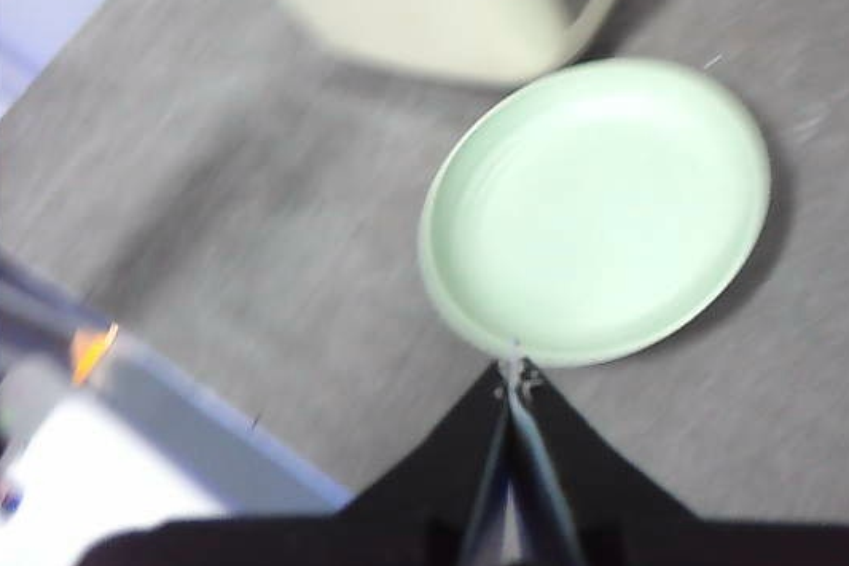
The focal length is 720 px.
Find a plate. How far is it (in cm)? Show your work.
Position in the image: (593, 211)
Edges: (442, 313), (746, 110)
Size in the image = √((746 − 442)² + (313 − 110)²) = 366 px
True size ≈ 19.9 cm
Depth = focal length × true size / size in the image = 720 × 19.9 / 366 = 39.1 cm
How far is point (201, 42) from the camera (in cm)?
68.2
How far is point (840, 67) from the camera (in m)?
0.409
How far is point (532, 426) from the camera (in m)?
0.103
